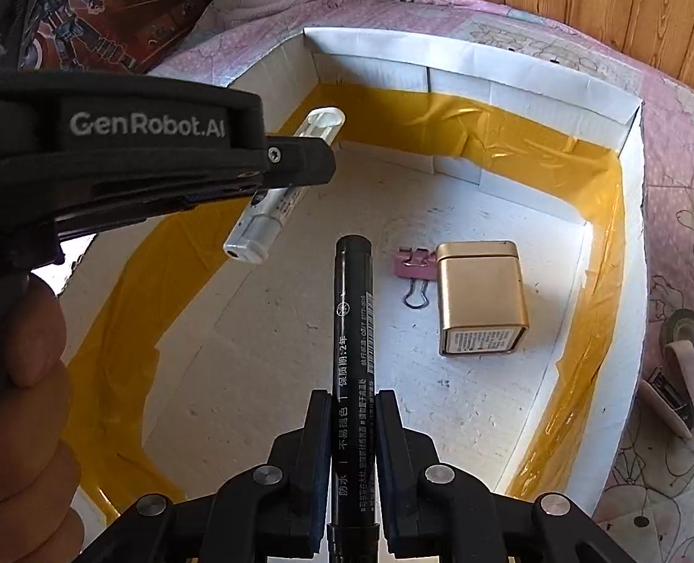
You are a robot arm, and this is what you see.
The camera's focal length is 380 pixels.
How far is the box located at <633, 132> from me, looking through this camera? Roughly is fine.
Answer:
6 inches
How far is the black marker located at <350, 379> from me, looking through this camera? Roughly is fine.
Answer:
5 inches
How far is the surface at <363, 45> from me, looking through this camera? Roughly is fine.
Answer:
8 inches
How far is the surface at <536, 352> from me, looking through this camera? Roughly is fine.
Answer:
8 inches
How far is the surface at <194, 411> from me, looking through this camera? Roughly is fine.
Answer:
9 inches
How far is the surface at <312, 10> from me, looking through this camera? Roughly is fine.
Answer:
19 inches
